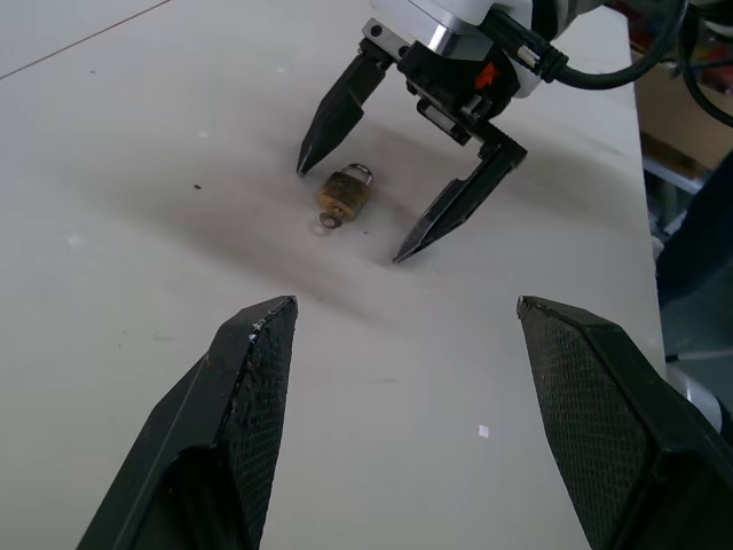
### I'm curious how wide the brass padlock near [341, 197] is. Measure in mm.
23 millimetres.

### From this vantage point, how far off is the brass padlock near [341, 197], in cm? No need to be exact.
23 centimetres.

